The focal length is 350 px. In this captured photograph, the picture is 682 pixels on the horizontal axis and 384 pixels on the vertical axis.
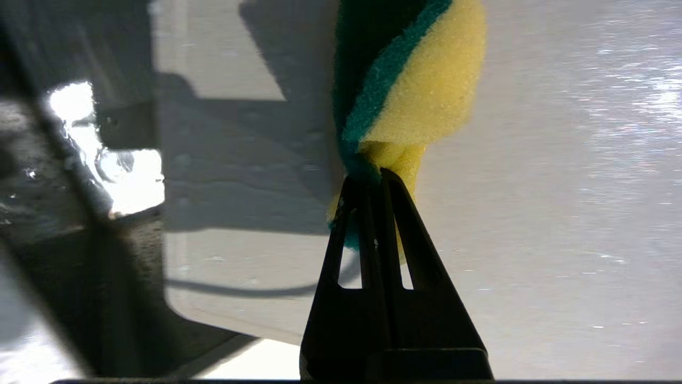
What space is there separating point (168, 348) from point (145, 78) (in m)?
0.242

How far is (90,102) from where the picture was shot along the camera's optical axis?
0.303 m

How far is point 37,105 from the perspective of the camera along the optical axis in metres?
0.281

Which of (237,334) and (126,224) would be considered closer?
(237,334)

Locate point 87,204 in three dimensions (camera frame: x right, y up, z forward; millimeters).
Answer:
(-239, -6, 323)

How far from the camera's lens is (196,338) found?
235mm

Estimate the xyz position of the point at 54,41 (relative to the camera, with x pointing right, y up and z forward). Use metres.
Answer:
(-0.232, 0.128, 0.279)

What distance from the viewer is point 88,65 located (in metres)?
0.295

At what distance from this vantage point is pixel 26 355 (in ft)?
0.493

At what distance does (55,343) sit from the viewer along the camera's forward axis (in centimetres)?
15.8

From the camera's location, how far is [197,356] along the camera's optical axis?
0.222 meters

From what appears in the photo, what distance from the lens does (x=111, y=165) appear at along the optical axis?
0.327 meters

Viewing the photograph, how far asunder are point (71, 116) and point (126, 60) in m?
0.068

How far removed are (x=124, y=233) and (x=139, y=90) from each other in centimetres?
14.0

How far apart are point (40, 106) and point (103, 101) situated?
44 mm

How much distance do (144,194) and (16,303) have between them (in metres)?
0.226

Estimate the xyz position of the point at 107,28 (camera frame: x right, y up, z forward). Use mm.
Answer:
(-202, 147, 297)

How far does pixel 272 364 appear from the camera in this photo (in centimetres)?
24.2

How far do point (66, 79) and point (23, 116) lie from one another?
0.143ft

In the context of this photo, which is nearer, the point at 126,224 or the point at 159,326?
the point at 159,326
